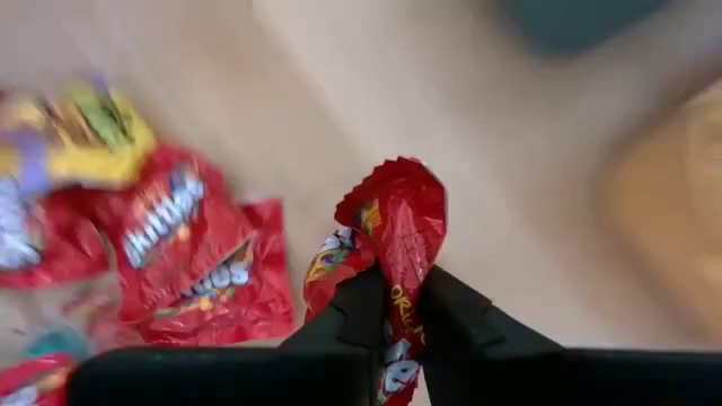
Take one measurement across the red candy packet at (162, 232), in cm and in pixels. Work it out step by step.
Physical size ≈ 5.4 cm
Edge pixels: (134, 185), (192, 282)
Size in pixels = √((192 - 134)² + (282 - 185)²) = 113 px
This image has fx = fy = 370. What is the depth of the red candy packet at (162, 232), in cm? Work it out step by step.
Distance = focal length · physical size / size in pixels = 370 · 5.4 / 113 = 17.7 cm
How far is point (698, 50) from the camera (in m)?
0.19
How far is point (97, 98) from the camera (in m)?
0.17
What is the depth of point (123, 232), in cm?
16.7
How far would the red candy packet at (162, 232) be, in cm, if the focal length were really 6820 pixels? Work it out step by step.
Distance = focal length · physical size / size in pixels = 6820 · 5.4 / 113 = 325.9 cm
